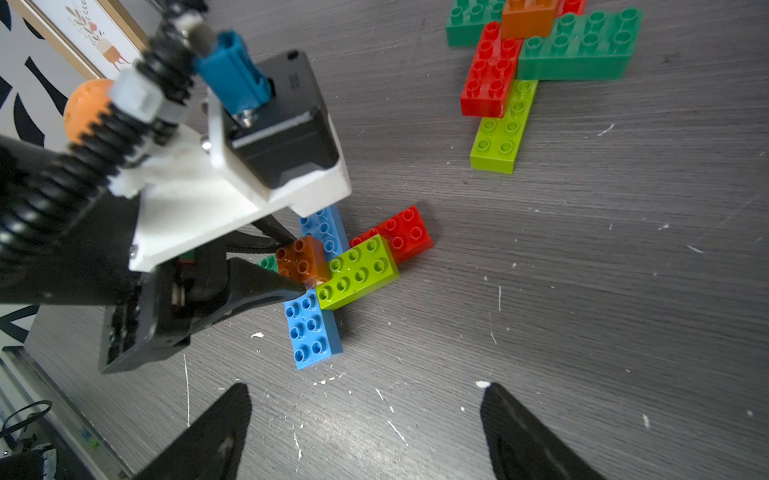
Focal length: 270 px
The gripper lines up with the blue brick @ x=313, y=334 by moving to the left.
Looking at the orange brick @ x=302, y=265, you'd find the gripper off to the right in this shot.
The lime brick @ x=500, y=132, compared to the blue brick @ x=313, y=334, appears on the right side in the image.
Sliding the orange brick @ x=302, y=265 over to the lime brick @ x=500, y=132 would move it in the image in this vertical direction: up.
